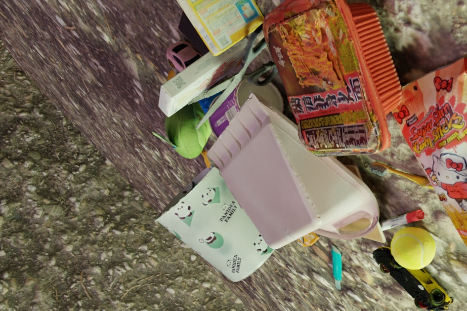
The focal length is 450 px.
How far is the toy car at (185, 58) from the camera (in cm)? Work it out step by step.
Edges: (167, 78), (201, 53)
Actual size parallel to the image plane ≈ 7.9 cm
Size in pixels = √((201 - 167)² + (78 - 53)²) = 42 px
Depth = focal length · actual size / size in pixels = 450 · 7.9 / 42 = 84.6 cm
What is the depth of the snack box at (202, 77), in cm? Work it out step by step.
Edges: (158, 105), (247, 40)
Actual size parallel to the image plane ≈ 17.1 cm
Size in pixels = √((247 - 158)² + (105 - 40)²) = 110 px
Depth = focal length · actual size / size in pixels = 450 · 17.1 / 110 = 70.0 cm
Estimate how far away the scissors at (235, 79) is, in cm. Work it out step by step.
Edges: (260, 28), (196, 128)
Actual size parallel to the image plane ≈ 16.6 cm
Size in pixels = √((260 - 196)² + (128 - 28)²) = 119 px
Depth = focal length · actual size / size in pixels = 450 · 16.6 / 119 = 62.8 cm
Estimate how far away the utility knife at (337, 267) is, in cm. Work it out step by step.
Edges: (335, 246), (339, 290)
Actual size parallel to the image plane ≈ 10.3 cm
Size in pixels = √((339 - 335)² + (290 - 246)²) = 44 px
Depth = focal length · actual size / size in pixels = 450 · 10.3 / 44 = 105.3 cm
